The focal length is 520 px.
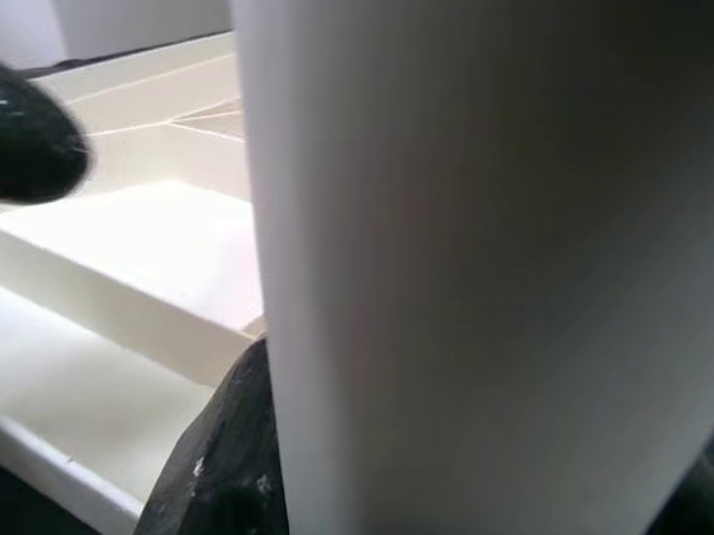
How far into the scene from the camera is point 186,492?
0.058m

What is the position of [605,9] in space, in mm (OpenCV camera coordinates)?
(18, -19, 37)

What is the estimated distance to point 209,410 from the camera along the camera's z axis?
2.72 inches

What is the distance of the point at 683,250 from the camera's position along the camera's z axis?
44 millimetres

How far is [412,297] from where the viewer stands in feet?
0.160

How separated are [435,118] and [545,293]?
0.019 meters

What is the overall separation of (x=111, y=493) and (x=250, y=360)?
5.5 cm

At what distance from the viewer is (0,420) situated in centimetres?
11.6

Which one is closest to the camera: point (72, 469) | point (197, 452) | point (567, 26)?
point (567, 26)

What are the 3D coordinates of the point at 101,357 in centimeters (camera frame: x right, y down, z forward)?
(-7.8, 2.8, 16.0)

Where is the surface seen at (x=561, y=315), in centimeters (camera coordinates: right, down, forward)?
(1.9, 0.4, 4.8)

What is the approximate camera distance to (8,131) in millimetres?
79

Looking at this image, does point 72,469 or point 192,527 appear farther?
point 72,469

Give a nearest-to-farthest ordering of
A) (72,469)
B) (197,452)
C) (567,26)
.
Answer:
(567,26) < (197,452) < (72,469)

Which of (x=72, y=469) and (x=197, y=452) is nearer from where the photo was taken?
(x=197, y=452)

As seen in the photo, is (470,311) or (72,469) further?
(72,469)

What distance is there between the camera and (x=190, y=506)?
0.057 m

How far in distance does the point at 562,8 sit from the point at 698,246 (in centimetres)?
2.4

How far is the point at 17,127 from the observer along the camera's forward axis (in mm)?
80

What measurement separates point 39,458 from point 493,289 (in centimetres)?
10.8

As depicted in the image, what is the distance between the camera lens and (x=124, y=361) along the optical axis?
15.9 centimetres

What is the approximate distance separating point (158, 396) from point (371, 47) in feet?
0.429
